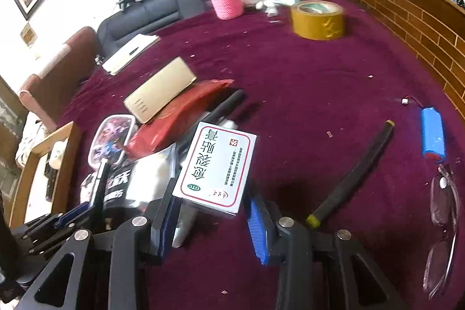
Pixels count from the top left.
Horizontally, relative to the tape roll at <316, 20>, is the box at <171, 80> left or right in the picture?
left
Relative to the photo, should the box at <171, 80> be pushed down or up so it arrives at the tape roll at <316, 20>?
up
Is the measured width of the box at <171, 80> below 7 centimeters?
yes
